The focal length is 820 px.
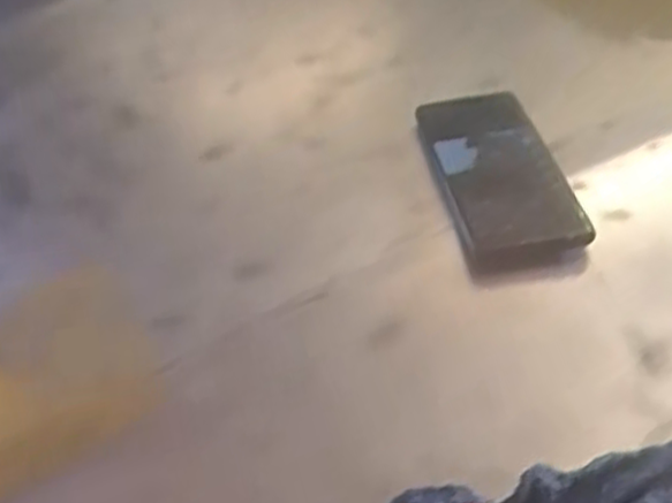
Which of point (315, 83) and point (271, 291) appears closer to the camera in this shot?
point (271, 291)

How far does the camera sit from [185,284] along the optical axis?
0.517m

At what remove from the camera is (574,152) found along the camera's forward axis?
1.940 feet

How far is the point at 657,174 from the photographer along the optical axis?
1.861ft

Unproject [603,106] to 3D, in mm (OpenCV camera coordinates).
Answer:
(202, -109, 624)

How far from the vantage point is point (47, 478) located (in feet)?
1.480

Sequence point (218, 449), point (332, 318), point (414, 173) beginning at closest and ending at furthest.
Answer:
1. point (218, 449)
2. point (332, 318)
3. point (414, 173)

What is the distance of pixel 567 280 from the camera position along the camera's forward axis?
1.640 ft

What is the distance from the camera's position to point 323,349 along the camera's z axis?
1.561 ft

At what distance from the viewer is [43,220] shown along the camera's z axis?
583mm

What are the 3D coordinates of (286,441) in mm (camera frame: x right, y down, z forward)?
(-26, 102, 436)

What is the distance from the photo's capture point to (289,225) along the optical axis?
0.549m

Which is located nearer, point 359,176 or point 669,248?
point 669,248

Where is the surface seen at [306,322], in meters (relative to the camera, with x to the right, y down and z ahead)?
(-0.018, 0.043, 0.489)

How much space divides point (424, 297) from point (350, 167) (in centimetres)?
14.6

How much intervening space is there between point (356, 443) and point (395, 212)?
0.177m

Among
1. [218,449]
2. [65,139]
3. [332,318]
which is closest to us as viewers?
[218,449]

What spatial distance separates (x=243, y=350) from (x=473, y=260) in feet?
0.497

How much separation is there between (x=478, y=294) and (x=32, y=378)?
271 millimetres

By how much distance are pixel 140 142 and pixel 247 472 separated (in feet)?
1.069

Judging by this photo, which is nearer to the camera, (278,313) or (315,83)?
(278,313)

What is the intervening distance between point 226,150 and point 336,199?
10.9 cm

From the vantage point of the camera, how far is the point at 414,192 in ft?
1.849
